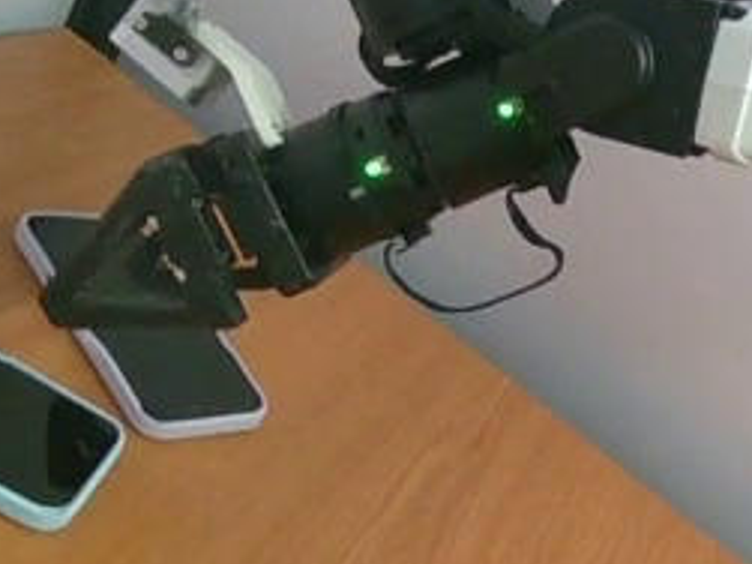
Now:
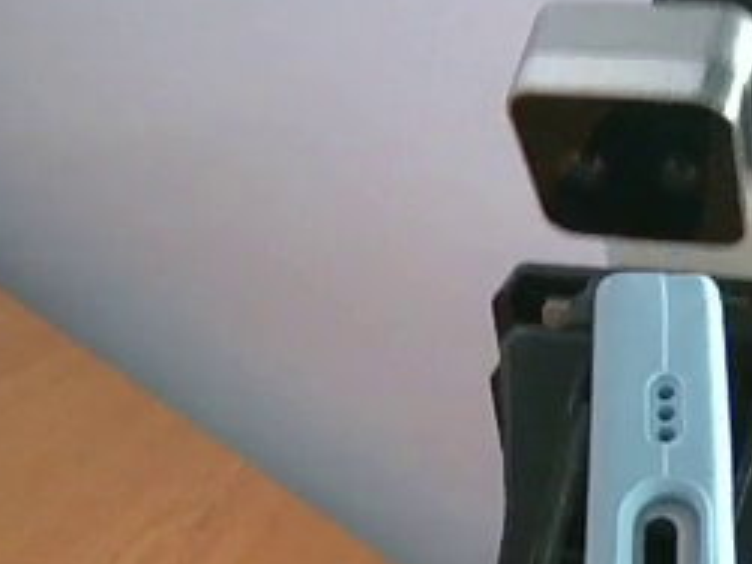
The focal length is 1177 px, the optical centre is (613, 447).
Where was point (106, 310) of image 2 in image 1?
hidden
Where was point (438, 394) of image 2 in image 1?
[703, 321]
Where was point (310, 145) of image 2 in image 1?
hidden
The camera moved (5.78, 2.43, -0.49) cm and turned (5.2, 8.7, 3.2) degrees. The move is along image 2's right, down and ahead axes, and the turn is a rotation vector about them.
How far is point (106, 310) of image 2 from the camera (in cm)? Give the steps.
Same point in image 1: hidden, so can't triangulate
Depth ~ 81.9 cm
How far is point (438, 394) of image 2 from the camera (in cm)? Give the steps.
Same point in image 1: (703, 321)
Lens distortion: small
Without the rotation = (703, 321) rotated by (-5.2, -8.7, -3.2) degrees = (520, 429)
Parallax in x = 520 - 438 = 82 px
Pixels from centre = 520 - 613 = -93 px
Depth = (focal length * move right - pixels from centre * move ahead) / parallax = (1177 * 5.78 - (-93) * (-0.49)) / 82 = (6803.06 - 45.57) / 82 = 6757.49 / 82 = 82.4 cm
